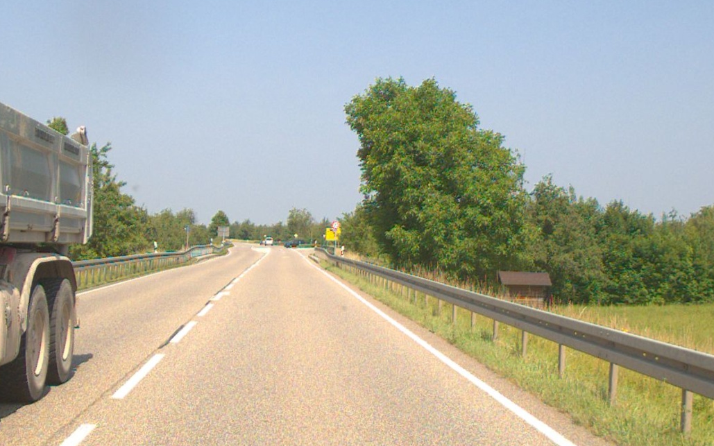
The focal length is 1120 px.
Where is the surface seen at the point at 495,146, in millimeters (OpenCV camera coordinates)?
(7022, -3743, 57618)

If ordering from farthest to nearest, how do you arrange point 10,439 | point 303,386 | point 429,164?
point 429,164 → point 303,386 → point 10,439

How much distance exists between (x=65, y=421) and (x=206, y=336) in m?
8.44

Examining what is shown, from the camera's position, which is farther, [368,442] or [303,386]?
[303,386]

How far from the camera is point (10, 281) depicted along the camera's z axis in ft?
31.6

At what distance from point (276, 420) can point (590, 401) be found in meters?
3.07

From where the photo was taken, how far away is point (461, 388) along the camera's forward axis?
39.1 feet

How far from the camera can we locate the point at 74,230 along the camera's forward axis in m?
12.1

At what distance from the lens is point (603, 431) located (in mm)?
9295

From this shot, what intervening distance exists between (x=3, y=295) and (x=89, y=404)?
5.42 feet

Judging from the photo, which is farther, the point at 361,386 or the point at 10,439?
the point at 361,386

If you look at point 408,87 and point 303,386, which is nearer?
point 303,386

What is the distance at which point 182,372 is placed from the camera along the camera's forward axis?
12.7m

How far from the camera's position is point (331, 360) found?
46.9 feet

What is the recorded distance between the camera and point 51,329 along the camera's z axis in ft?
35.9

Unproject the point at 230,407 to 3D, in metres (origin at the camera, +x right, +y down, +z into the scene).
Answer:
(-1.16, 1.61, 10.17)

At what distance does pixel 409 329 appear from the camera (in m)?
19.3

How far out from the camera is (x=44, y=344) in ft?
35.4

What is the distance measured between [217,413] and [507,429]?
8.35 feet

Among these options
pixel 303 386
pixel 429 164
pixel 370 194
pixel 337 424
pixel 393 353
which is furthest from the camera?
pixel 370 194

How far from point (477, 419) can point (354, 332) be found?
891cm

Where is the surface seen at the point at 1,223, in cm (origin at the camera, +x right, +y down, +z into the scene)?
(-291, 1, 903)

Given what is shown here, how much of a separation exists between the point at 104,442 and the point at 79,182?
4564mm
